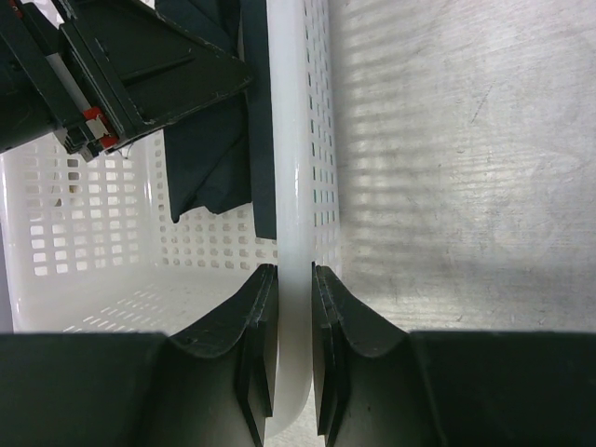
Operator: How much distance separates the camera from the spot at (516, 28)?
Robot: The spot at (516, 28) has a depth from the camera of 17.2 centimetres.
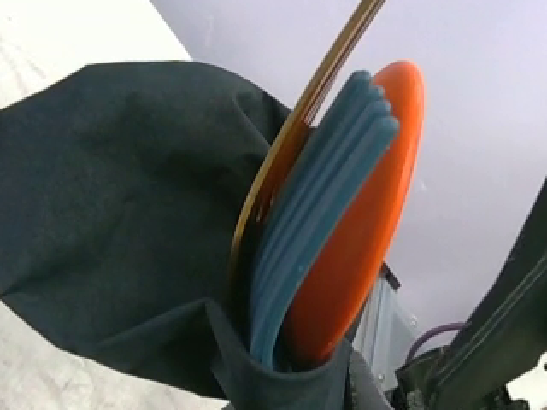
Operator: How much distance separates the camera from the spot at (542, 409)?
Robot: The spot at (542, 409) has a depth from the camera of 40.5 centimetres.
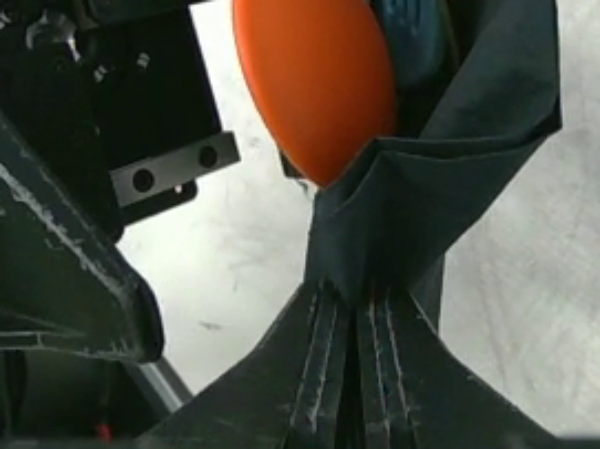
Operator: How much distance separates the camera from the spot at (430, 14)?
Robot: The spot at (430, 14) has a depth from the camera of 12.9 centimetres.
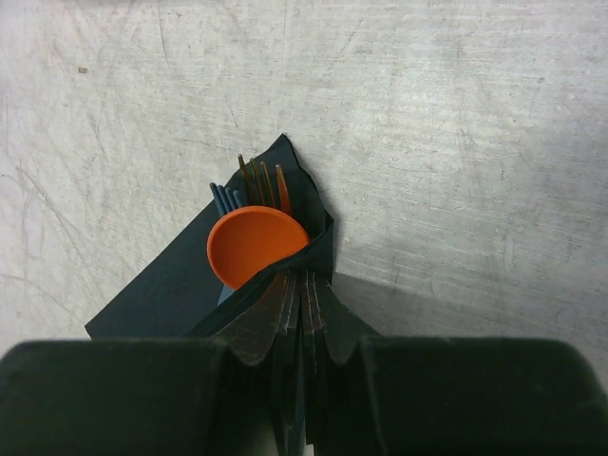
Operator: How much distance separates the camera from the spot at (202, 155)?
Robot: The spot at (202, 155) has a depth from the camera of 18.0 centimetres.
